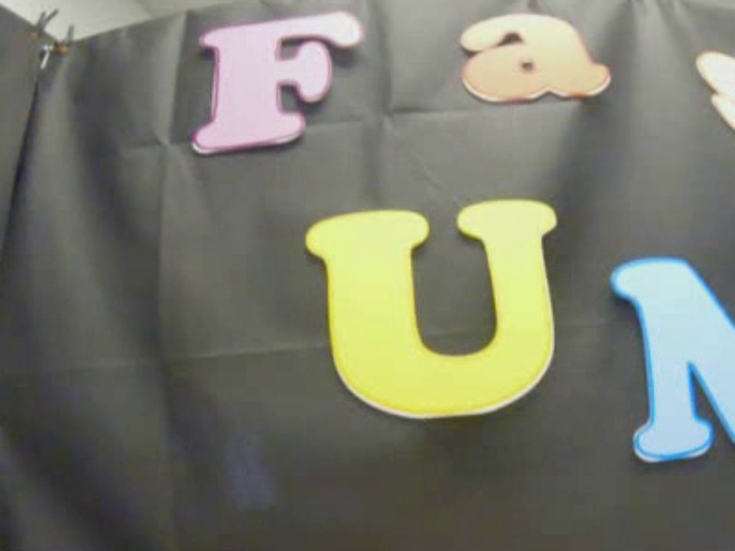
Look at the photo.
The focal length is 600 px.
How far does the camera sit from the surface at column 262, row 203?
92.2 cm.
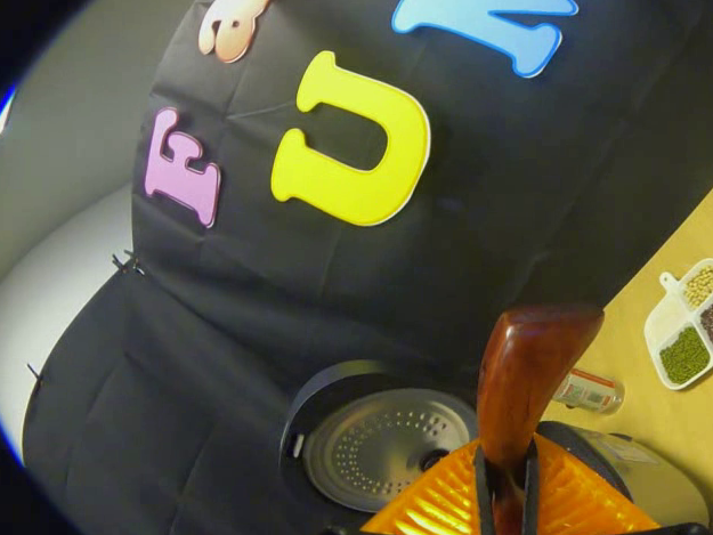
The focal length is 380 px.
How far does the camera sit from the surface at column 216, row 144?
91.3 cm.
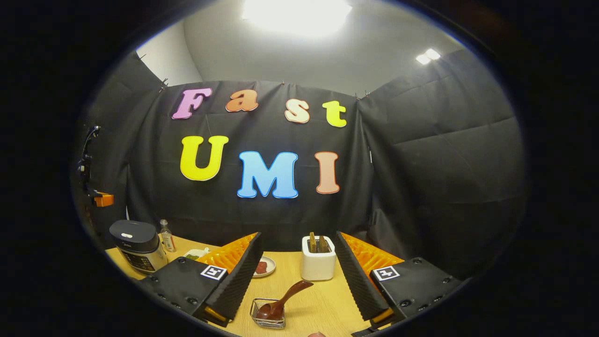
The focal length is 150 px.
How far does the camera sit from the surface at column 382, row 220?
83.8 cm.
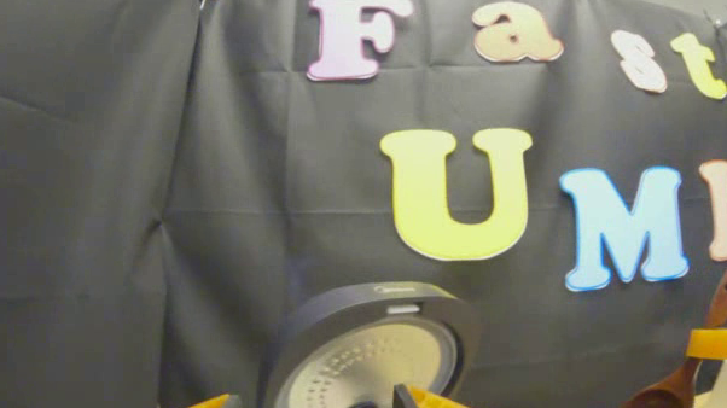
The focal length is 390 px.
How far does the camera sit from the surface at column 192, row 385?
81.7 cm.
